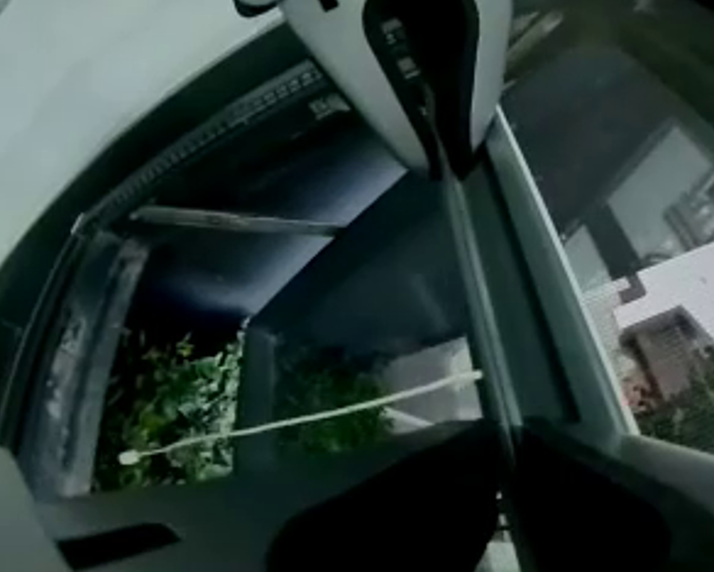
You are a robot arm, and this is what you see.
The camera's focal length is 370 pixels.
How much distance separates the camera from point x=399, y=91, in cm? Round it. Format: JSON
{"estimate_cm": 14}
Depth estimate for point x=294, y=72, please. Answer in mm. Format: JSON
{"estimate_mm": 362}
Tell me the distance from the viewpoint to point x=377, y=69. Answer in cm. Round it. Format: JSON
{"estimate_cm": 13}
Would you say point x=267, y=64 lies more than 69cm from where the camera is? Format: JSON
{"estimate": false}
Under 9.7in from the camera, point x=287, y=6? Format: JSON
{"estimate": true}
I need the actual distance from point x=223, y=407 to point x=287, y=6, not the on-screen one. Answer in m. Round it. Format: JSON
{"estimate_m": 0.84}
